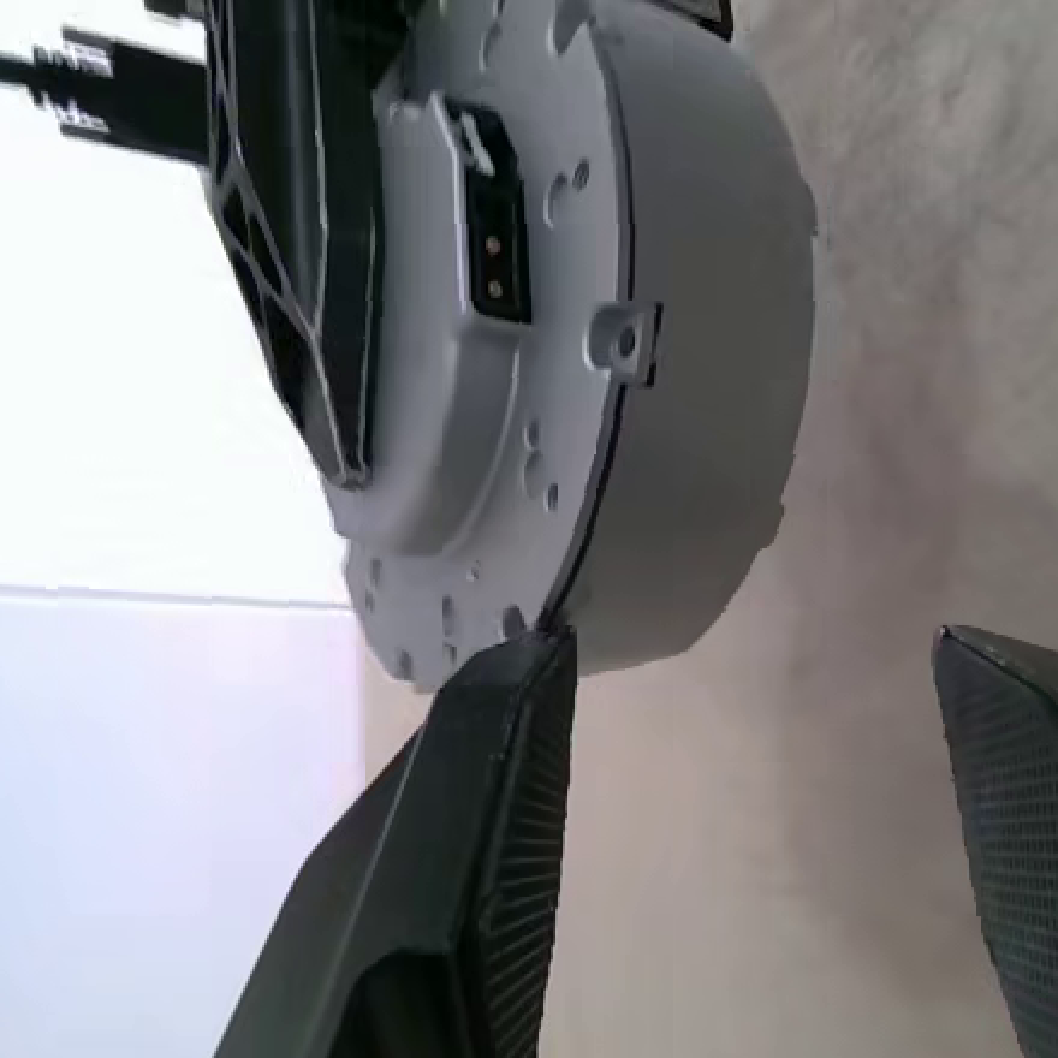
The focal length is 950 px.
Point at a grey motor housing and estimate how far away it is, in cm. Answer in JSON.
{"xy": [580, 467], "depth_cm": 9.3}
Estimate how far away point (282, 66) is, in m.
0.108
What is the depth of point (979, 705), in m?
0.093
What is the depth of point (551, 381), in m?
0.096
